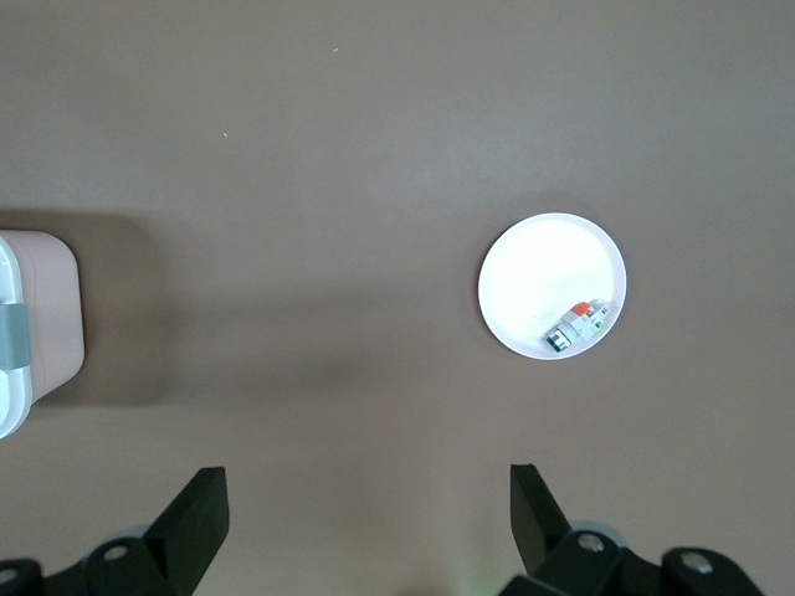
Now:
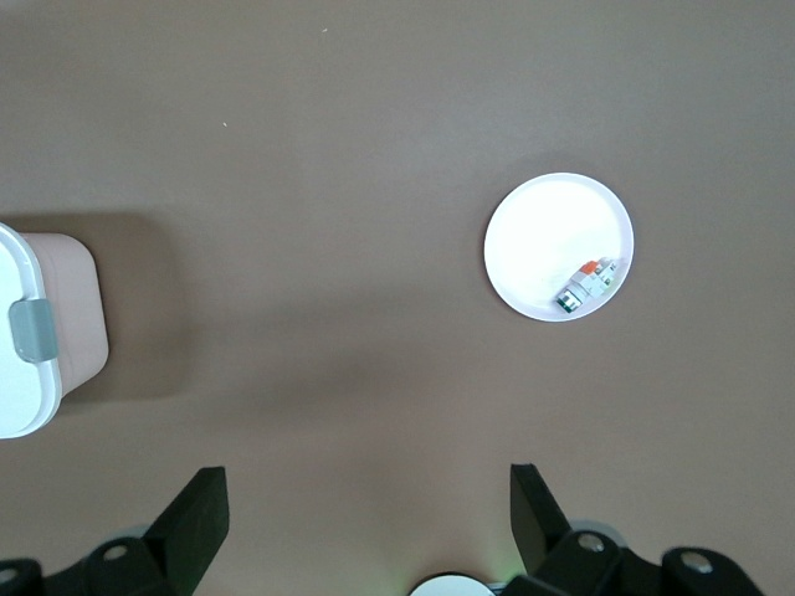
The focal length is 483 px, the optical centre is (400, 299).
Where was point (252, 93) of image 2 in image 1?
[256, 106]
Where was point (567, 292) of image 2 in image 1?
[557, 331]
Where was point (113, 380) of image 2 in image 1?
[86, 386]
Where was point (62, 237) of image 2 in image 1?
[44, 236]
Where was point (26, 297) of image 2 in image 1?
[2, 301]
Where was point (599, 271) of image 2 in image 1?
[590, 313]
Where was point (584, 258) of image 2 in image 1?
[576, 299]
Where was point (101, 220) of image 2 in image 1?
[87, 220]
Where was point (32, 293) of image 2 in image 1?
[9, 297]
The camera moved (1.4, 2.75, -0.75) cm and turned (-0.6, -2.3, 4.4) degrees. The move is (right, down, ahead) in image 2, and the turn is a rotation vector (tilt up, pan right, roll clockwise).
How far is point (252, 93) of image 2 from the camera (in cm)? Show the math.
Match in image 1: (256, 106)
Lens distortion: small
Without the rotation = (256, 106) rotated by (0.6, 2.3, -4.4) degrees = (262, 113)
Disparity in y = 113 - 93 = 20 px
Pixels from centre = 113 - 299 = -186 px
Depth = (focal length * move down - pixels from centre * move ahead) / disparity = (483 * 2.75 - (-186) * (-0.75)) / 20 = (1328.25 - 139.5) / 20 = 1188.75 / 20 = 59.4 cm
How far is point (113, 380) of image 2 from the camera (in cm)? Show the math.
Match in image 1: (86, 386)
Lens distortion: small
Without the rotation = (86, 386) rotated by (0.6, 2.3, -4.4) degrees = (121, 401)
Disparity in y = 401 - 380 = 21 px
Pixels from centre = 401 - 299 = 102 px
Depth = (focal length * move down - pixels from centre * move ahead) / disparity = (483 * 2.75 - 102 * (-0.75)) / 21 = (1328.25 - (-76.5)) / 21 = 1404.75 / 21 = 66.9 cm
